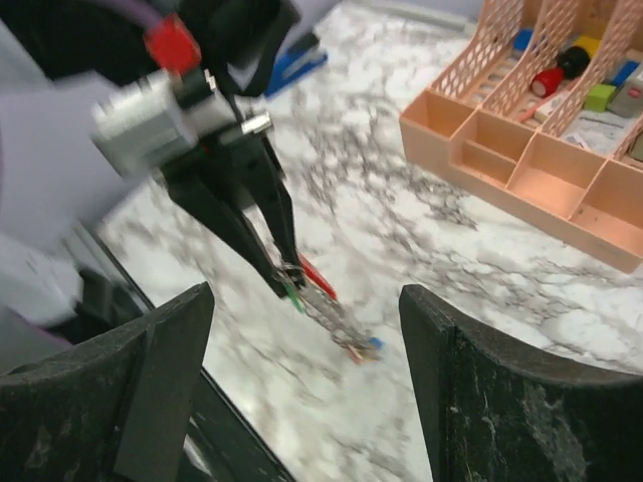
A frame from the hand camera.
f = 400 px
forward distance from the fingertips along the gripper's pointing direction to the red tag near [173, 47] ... 9.9 cm
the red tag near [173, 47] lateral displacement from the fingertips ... 5.9 cm to the left
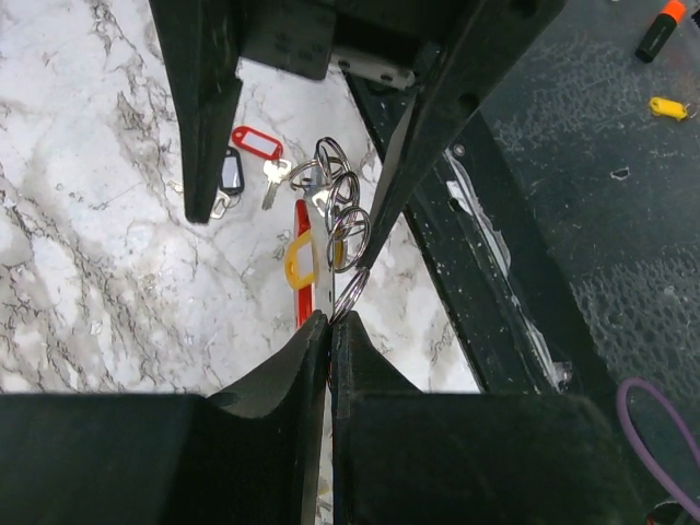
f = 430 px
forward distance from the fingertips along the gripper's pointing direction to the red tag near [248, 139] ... 25.9 cm
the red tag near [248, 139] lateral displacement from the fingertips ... 8.6 cm to the left
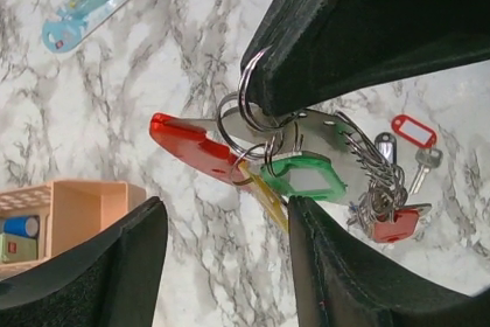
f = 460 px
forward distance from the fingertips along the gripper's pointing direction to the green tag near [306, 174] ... 1.5 cm
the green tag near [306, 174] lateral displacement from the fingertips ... 2.7 cm to the right
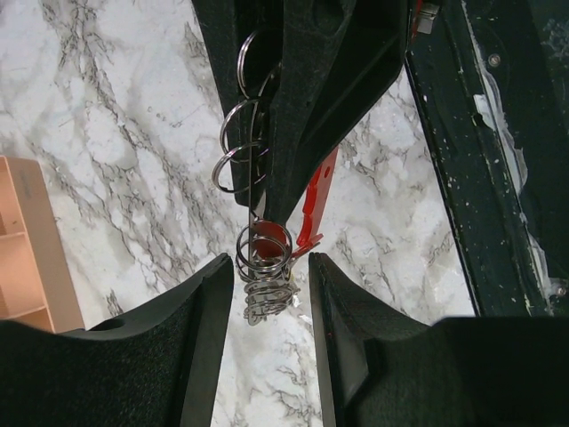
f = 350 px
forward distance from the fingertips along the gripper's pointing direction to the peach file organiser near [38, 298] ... 9.5 cm
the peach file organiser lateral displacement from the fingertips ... 26.4 cm to the left
